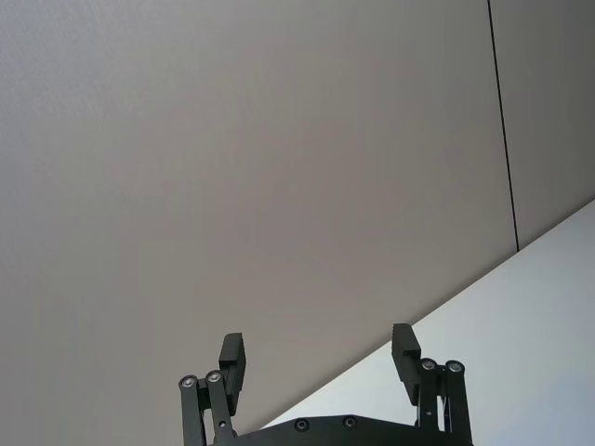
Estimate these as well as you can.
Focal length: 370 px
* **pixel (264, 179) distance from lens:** 38 centimeters
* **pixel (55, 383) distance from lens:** 32 centimeters
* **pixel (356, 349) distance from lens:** 46 centimeters
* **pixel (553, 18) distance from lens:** 56 centimeters
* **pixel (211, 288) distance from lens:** 37 centimeters
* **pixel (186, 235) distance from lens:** 35 centimeters
